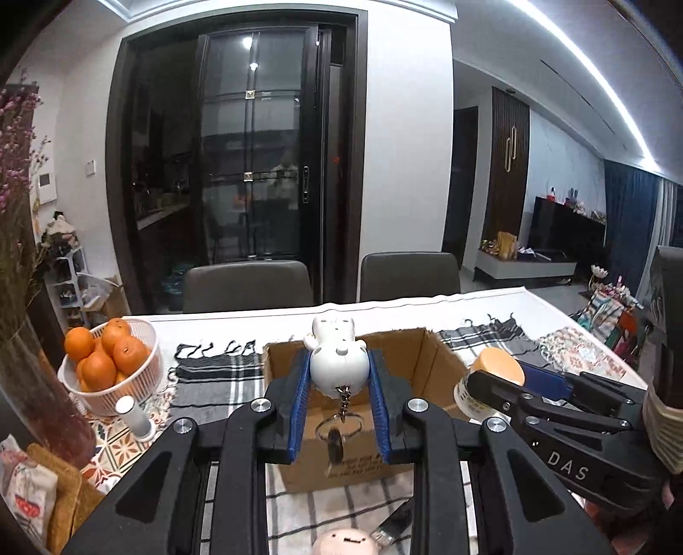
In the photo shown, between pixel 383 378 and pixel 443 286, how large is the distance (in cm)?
82.7

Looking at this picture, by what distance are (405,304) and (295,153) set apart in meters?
1.116

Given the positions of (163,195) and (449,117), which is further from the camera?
(163,195)

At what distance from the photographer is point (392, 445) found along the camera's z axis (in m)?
0.064

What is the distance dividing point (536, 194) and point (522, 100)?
4.039 feet

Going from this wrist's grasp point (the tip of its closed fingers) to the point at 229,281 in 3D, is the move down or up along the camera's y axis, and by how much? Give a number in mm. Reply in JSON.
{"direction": "up", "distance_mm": 58}

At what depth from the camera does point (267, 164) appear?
1.343 metres

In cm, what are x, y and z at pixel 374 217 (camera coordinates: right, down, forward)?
(21.1, -42.6, 149.7)

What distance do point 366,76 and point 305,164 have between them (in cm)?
65.1

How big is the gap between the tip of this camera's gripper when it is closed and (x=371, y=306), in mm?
604

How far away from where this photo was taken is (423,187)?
4.829 ft

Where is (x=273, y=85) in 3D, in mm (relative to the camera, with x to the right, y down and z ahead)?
(-370, -1179, 1135)

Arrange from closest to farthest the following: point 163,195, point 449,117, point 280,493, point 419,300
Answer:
point 280,493 → point 419,300 → point 449,117 → point 163,195

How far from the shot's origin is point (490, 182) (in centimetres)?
233.0

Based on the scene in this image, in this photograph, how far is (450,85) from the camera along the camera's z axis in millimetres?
1186

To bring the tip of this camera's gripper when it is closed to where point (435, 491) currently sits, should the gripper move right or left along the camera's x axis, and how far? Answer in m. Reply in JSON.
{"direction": "right", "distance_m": 0.022}

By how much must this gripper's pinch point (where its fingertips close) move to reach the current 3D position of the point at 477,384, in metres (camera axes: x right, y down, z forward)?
(0.084, 0.023, 0.006)

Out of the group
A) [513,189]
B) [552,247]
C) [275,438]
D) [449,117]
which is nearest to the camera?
[275,438]

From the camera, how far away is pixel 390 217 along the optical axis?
1.516 meters

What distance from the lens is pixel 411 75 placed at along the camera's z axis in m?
1.129

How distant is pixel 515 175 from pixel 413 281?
8.770 ft

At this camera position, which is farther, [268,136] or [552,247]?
[552,247]

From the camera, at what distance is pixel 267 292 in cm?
70.7

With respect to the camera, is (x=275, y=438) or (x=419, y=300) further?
(x=419, y=300)

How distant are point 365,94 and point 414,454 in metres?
1.576

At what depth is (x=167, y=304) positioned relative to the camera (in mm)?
1826

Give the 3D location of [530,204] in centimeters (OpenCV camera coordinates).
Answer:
(241.8, -107.9, 252.7)
